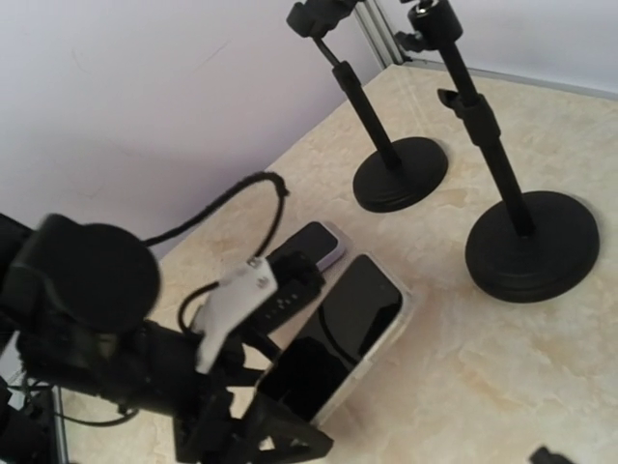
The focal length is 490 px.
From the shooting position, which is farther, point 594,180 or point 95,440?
point 95,440

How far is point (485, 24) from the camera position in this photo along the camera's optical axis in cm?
59.0

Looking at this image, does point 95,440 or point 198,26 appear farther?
point 198,26

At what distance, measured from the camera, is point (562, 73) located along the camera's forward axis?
0.537m

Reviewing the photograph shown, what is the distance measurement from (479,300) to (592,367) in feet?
0.360

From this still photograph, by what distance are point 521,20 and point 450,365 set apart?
42.0 cm

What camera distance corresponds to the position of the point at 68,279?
0.212m

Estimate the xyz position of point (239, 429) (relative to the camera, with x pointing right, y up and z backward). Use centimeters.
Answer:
(-3.8, -11.7, -28.0)

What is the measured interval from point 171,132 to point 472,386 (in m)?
0.558

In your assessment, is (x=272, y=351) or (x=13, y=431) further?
(x=13, y=431)

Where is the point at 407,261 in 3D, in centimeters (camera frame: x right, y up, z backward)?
(9.8, -2.7, -46.1)

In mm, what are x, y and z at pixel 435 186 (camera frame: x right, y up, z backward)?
(140, 49, -512)

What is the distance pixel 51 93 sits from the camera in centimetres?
61.6

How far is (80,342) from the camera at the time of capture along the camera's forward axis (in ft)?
0.717

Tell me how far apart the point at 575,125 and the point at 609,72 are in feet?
0.282

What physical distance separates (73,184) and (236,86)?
0.926 feet

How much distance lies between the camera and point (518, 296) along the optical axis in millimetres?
362

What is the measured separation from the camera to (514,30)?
1.819ft

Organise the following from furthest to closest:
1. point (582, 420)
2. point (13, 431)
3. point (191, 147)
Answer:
point (191, 147) > point (13, 431) > point (582, 420)

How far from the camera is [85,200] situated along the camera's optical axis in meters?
0.689

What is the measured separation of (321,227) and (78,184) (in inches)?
14.77

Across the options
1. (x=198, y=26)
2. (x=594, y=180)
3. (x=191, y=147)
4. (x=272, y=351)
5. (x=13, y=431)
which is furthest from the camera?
(x=191, y=147)

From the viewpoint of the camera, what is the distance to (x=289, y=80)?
0.770 metres
